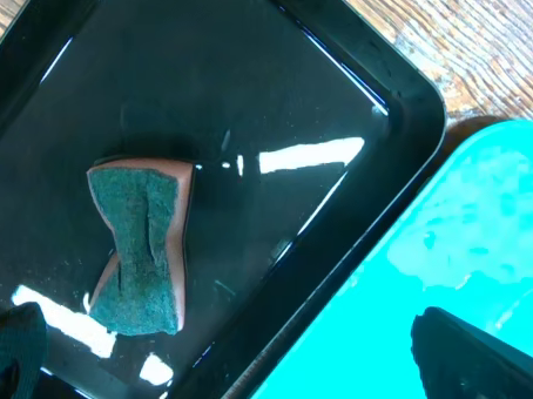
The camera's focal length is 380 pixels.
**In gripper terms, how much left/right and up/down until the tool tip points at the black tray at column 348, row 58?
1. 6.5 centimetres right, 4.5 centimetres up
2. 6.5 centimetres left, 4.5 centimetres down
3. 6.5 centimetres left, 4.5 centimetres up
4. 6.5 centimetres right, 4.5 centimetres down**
1

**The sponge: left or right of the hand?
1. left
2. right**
1

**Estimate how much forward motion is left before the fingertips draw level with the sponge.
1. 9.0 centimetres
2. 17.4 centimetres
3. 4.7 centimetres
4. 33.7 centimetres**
1

